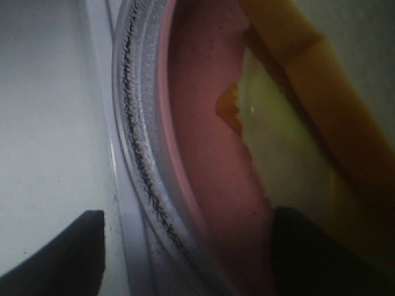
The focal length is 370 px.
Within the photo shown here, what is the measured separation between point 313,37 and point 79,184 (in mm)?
126

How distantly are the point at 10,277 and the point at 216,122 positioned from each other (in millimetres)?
93

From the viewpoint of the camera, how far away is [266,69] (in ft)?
0.455

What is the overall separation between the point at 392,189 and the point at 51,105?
0.154m

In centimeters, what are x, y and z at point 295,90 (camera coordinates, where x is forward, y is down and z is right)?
(12.6, -1.9, 3.3)

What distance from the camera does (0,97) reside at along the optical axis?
177 mm

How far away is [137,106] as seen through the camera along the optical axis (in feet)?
0.460

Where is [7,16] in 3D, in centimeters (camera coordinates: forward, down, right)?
(18.8, -6.8, -9.7)

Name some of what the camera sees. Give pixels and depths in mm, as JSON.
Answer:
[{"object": "turntable", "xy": [141, 161], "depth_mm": 137}, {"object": "plate", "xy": [203, 124], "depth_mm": 146}]

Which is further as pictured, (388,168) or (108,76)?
(108,76)

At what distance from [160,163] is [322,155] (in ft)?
0.194

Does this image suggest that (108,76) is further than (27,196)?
No

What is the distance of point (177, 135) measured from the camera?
0.140 m

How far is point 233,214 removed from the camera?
0.453 feet

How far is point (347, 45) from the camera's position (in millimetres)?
111

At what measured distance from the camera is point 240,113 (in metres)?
0.135

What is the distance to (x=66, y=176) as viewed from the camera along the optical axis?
17.9cm

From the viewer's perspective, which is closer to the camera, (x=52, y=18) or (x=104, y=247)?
(x=104, y=247)
